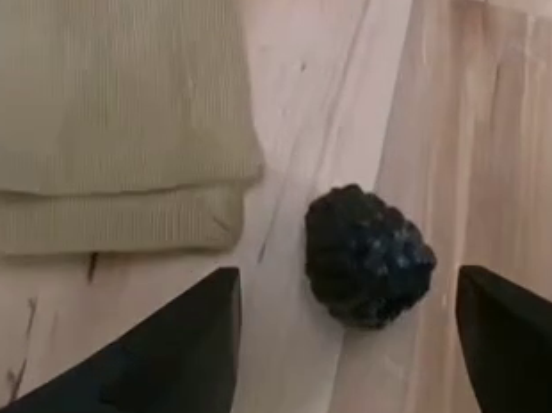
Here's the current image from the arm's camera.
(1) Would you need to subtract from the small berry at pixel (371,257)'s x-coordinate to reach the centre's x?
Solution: yes
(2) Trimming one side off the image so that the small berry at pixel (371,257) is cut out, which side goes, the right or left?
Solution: right
